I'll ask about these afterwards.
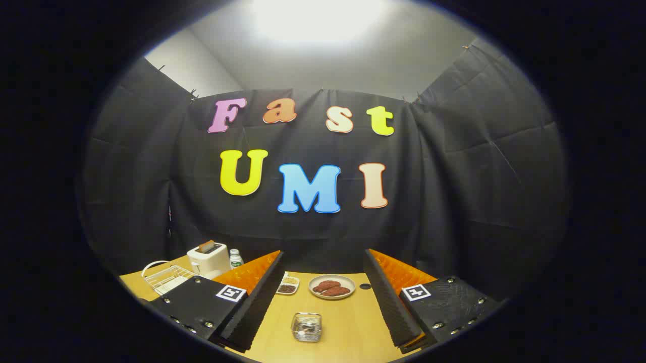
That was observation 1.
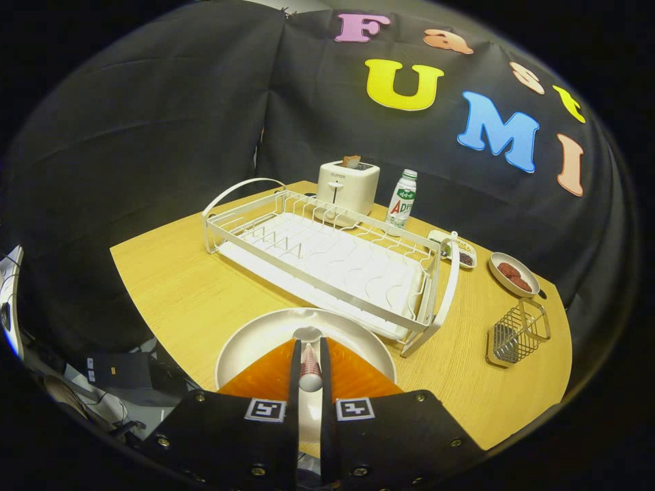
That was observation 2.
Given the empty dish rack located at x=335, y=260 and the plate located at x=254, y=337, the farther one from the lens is the empty dish rack.
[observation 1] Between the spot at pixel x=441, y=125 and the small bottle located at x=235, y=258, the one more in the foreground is the small bottle located at x=235, y=258.
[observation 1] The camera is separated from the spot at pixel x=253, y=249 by 80.8 cm.
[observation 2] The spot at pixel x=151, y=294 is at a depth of 26.6 cm.
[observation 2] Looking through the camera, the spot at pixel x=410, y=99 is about 63.2 cm away.
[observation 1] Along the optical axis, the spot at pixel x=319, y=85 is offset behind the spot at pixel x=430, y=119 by 61.2 cm.
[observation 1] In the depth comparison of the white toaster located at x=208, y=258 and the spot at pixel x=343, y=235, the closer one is the white toaster located at x=208, y=258.
